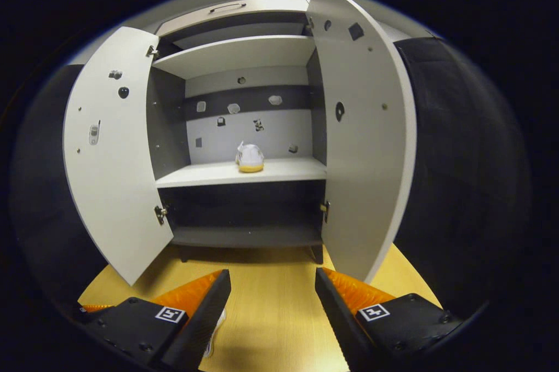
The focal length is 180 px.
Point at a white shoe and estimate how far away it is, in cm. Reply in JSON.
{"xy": [249, 156], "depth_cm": 42.5}
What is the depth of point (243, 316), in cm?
33.1
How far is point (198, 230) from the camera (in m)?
0.517
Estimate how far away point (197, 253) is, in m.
0.584
